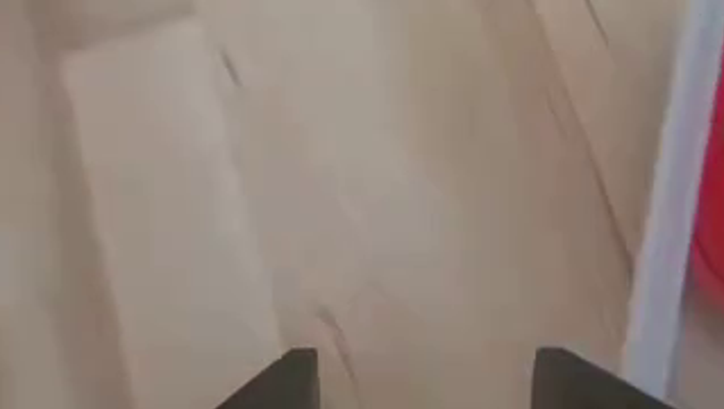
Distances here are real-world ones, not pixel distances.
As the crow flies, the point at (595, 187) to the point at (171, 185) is one hundred thirteen millimetres.
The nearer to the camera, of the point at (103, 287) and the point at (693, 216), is the point at (693, 216).
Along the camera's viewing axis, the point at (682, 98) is one hundred forty-nine millimetres out.
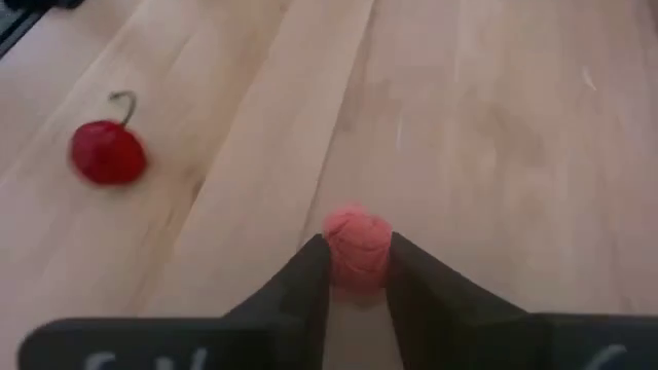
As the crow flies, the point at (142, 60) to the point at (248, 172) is ninety-nine millimetres.
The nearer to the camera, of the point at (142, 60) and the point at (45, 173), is the point at (45, 173).
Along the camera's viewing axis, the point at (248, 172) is one hundred thirty-seven millimetres out.
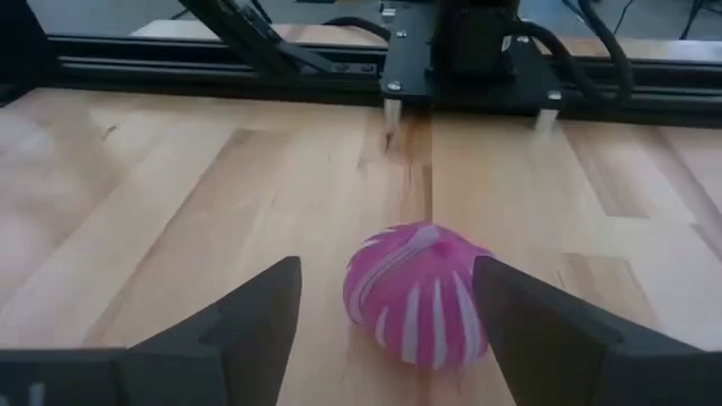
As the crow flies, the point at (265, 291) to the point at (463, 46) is two hundred twenty-six millimetres.
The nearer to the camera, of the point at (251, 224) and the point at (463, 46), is the point at (251, 224).
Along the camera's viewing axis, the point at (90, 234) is one hundred eighty-five millimetres out.
